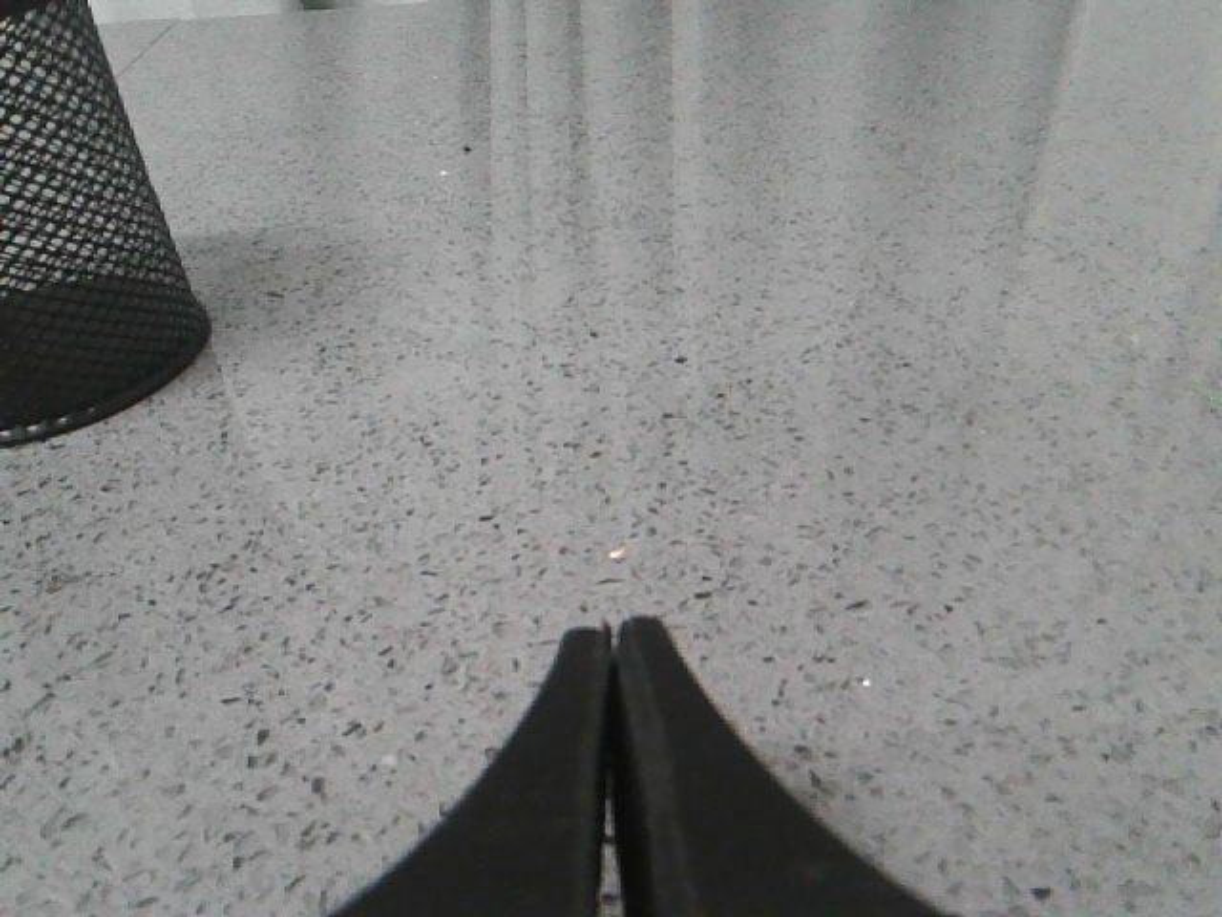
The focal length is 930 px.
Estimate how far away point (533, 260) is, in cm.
29.3
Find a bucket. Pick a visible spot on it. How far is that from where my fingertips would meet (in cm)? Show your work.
Where the fingertips would meet: pixel (623, 692), depth ≈ 11.7 cm
Bucket: pixel (77, 251), depth ≈ 22.4 cm
Ahead = object depth - fingertip depth = 22.4 - 11.7 = 10.7 cm
Right of the fingertips ≈ -12.9 cm
Down from the fingertips ≈ -7.6 cm
Distance = sqrt(ahead^2 + right^2 + down^2) = sqrt(10.7^2 + (-12.9)^2 + (-7.6)^2) = 18.4 cm
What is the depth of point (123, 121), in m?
0.230
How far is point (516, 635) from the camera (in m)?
0.172
